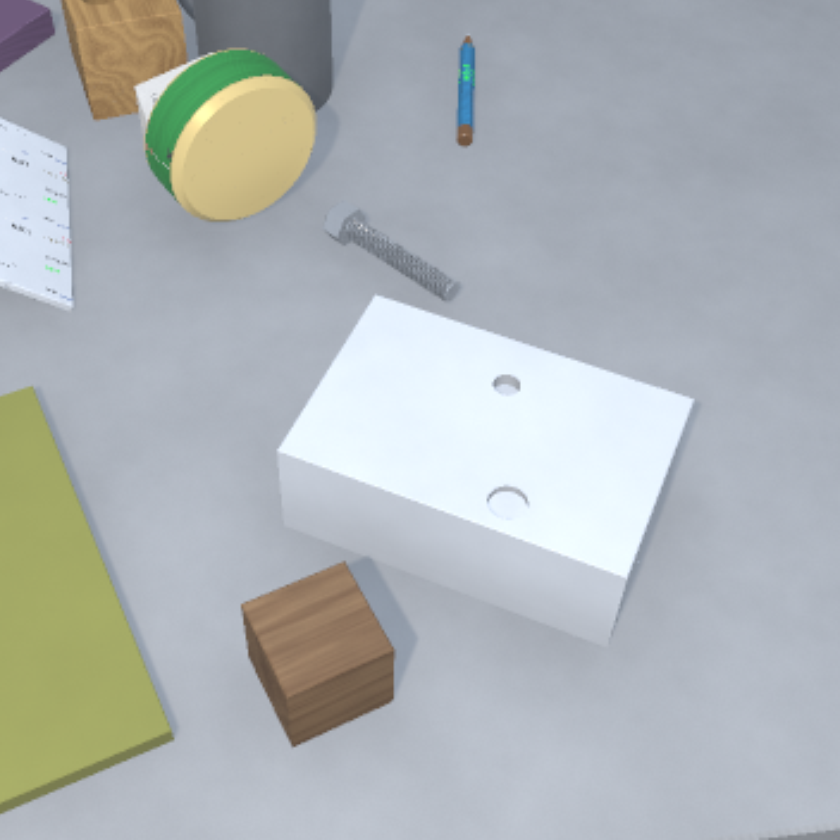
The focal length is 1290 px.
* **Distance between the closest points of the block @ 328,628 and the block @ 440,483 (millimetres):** 30
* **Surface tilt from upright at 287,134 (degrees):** 0
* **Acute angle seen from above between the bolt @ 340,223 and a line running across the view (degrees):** 41
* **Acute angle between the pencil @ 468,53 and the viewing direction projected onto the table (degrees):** 0
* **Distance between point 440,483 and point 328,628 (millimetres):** 74
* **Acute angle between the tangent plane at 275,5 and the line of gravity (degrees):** 0
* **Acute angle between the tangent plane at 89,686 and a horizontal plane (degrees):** 0
